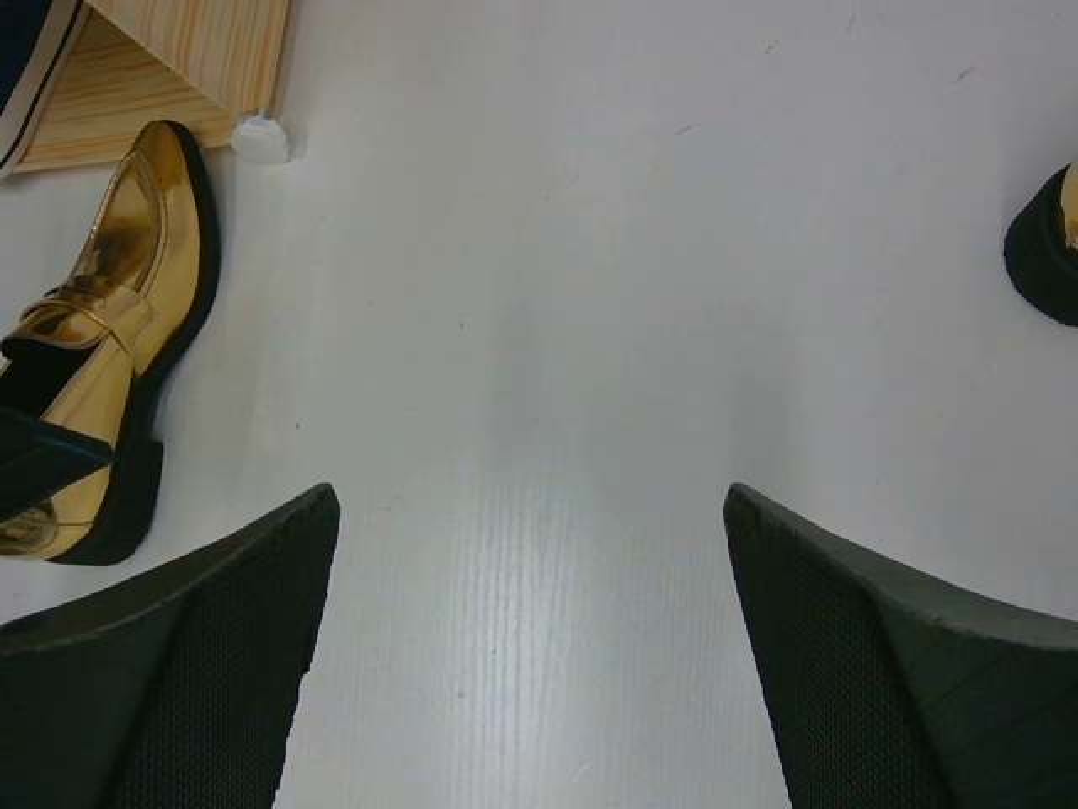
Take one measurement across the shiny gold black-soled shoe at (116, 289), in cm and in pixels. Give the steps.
Actual size ≈ 28.2 cm
Edge pixels: (40, 557), (164, 121)
Apparent size = √((164 - 40)² + (557 - 121)²) = 453 px
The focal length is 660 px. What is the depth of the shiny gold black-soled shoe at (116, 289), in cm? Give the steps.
Distance = focal length × actual size / apparent size = 660 × 28.2 / 453 = 41.1 cm
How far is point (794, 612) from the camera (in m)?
0.11
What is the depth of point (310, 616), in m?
0.13
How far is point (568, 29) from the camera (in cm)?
39.5
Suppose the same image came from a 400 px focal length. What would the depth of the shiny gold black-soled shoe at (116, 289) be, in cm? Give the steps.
Distance = focal length × actual size / apparent size = 400 × 28.2 / 453 = 24.9 cm
